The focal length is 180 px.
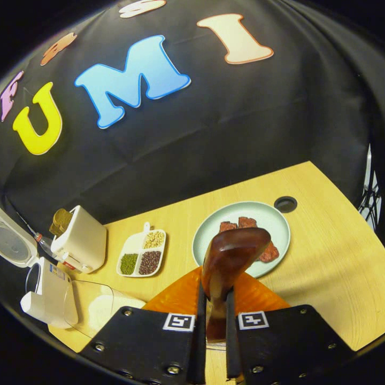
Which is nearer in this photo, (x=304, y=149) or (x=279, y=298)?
(x=279, y=298)

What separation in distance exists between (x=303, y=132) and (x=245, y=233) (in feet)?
1.908

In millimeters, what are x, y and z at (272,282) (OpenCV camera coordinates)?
(129, 172, 229)

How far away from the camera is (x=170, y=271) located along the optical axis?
1.132 ft

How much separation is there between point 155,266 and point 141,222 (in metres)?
0.233

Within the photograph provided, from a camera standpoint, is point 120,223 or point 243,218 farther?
point 120,223

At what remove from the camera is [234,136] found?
51.6cm

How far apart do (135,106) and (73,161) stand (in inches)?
13.59

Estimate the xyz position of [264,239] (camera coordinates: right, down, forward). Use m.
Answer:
(0.032, 0.024, 0.070)

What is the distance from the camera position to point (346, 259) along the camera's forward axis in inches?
7.10

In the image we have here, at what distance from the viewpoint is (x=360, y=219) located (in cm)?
21.1

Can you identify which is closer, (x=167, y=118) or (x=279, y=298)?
(x=279, y=298)

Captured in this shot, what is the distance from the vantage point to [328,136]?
1.360 ft

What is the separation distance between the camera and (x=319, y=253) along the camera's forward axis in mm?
221

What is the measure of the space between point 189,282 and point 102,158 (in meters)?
0.614

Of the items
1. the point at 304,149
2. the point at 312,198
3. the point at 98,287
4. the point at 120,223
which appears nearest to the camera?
the point at 312,198

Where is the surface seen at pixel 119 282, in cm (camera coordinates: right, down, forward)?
(-20.6, 27.0, 37.5)

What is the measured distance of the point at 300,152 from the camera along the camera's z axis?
0.510 metres

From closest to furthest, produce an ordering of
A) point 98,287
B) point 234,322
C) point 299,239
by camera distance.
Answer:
point 234,322, point 299,239, point 98,287

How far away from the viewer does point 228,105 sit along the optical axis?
46.3cm

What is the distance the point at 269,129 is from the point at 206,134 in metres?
0.207

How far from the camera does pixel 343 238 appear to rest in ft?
0.695

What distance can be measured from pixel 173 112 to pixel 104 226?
57.6cm
